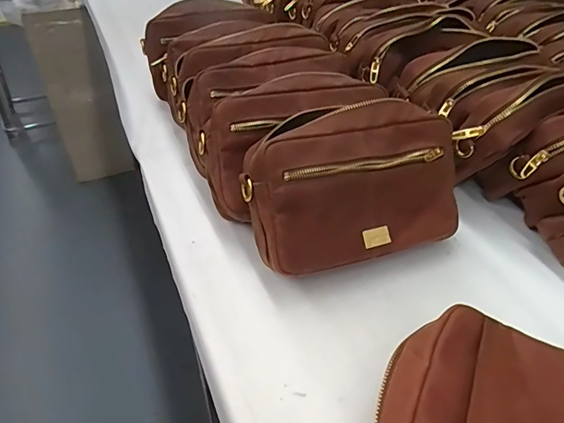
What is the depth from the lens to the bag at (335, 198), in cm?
39.1
